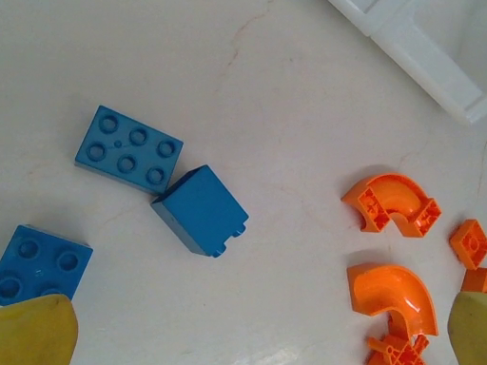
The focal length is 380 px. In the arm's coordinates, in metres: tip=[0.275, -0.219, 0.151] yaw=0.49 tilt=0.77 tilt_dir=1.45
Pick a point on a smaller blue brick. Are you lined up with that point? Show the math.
Smaller blue brick: pixel (199, 208)
Where the gripper would land if lowered straight down: (147, 271)
Offset right in the image ≈ 0.019 m
Offset up in the image ≈ 0.034 m
Image right, in the arm's axes = (cos(yaw), sin(yaw)) = (cos(0.49), sin(0.49)) = (0.882, 0.471)
Image up, in the arm's axes = (-sin(yaw), cos(yaw)) = (-0.471, 0.882)
Move = offset right × image right + offset up × image up = 0.019 × (0.882, 0.471) + 0.034 × (-0.471, 0.882) = (0.001, 0.039) m
New position = tip + move = (0.275, -0.219) + (0.001, 0.039) = (0.276, -0.180) m
Length of the move = √(0.001² + 0.039²) = 0.039 m
Lined up (within 0.02 m)? 0.039 ≥ 0.02, so no
